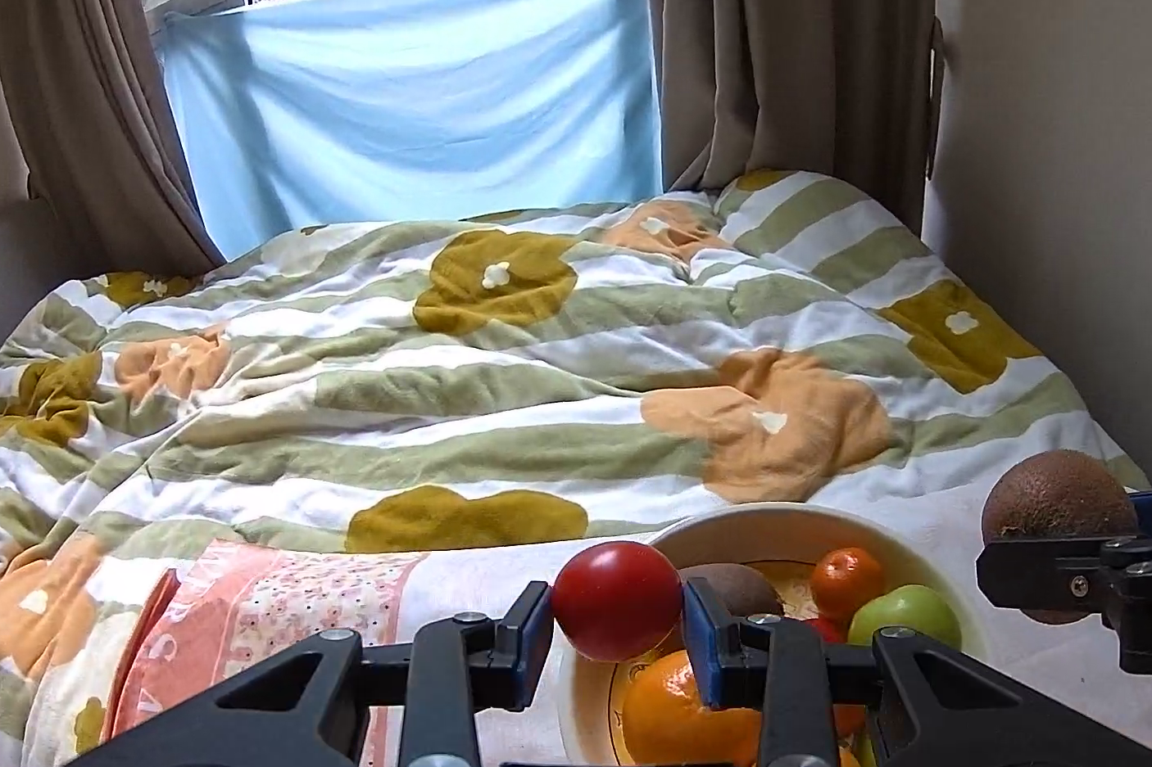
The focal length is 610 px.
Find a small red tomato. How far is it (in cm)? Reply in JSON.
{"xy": [617, 596], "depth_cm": 13.8}
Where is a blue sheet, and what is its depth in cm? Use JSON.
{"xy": [494, 86], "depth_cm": 117.3}
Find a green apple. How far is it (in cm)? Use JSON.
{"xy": [917, 606], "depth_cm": 23.3}
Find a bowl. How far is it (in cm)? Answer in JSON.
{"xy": [753, 533], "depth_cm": 31.0}
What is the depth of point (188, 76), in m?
0.970
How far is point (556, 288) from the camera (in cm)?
82.3
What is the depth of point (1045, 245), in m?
0.857
